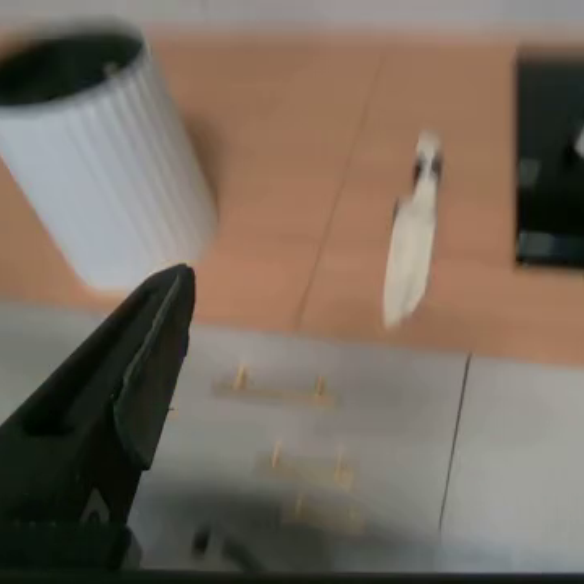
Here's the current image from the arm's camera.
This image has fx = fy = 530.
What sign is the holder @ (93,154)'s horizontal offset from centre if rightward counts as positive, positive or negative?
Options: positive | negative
negative
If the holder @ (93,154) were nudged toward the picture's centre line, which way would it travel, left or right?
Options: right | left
right
